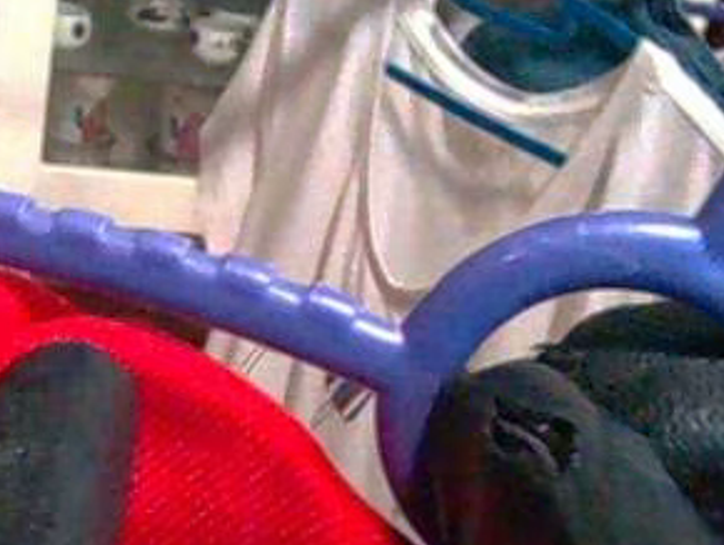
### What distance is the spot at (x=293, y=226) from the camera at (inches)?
approximately 24.1 inches

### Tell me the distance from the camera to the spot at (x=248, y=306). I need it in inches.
approximately 4.6 inches

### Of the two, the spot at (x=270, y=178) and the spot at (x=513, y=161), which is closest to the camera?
the spot at (x=513, y=161)

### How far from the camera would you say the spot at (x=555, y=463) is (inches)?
approximately 3.2 inches

